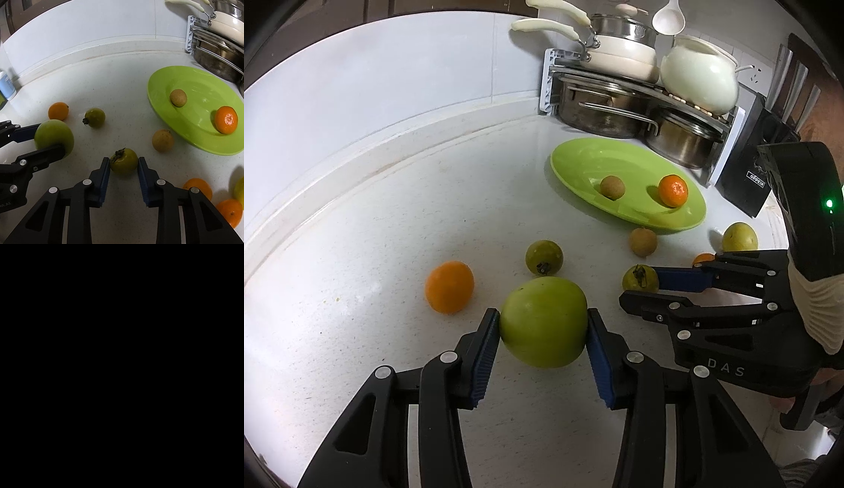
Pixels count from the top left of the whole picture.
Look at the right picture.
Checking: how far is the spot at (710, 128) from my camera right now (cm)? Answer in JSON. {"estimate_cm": 30.9}
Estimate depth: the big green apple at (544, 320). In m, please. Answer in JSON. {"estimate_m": 0.098}
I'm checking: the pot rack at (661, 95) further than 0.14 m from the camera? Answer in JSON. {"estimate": true}
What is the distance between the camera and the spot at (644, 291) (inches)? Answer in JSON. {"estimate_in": 6.0}
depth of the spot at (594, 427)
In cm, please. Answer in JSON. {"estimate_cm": 11.0}
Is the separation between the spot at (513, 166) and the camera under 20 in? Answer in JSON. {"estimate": true}
